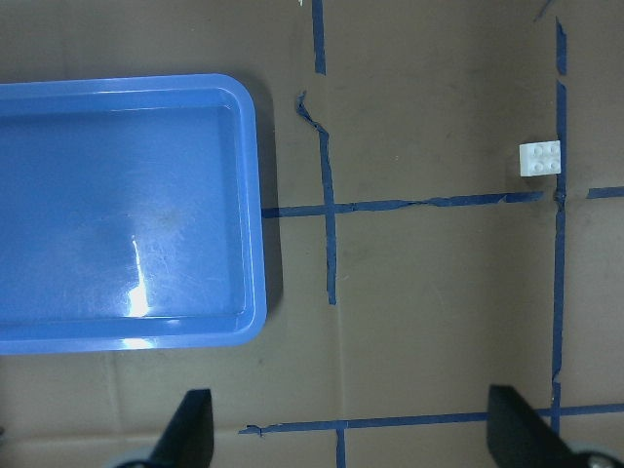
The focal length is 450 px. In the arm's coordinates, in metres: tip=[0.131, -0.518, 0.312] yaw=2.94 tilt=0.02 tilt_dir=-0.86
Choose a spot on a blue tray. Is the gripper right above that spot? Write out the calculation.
Blue tray: pixel (131, 233)
Spot straight below the gripper: (330, 264)
Error right in the image ≈ -0.207 m
Error up in the image ≈ 0.037 m
Image right, in the arm's axes = (cos(yaw), sin(yaw)) = (cos(2.94), sin(2.94)) = (-0.980, 0.200)
Image up, in the arm's axes = (-sin(yaw), cos(yaw)) = (-0.200, -0.980)
Move = error right × image right + error up × image up = -0.207 × (-0.980, 0.200) + 0.037 × (-0.200, -0.980) = (0.195, -0.078) m
New position = tip + move = (0.131, -0.518) + (0.195, -0.078) = (0.326, -0.596) m
Distance to move = √(0.195² + (-0.078)²) = 0.210 m
Lined up (within 0.02 m)? 0.210 ≥ 0.02, so no
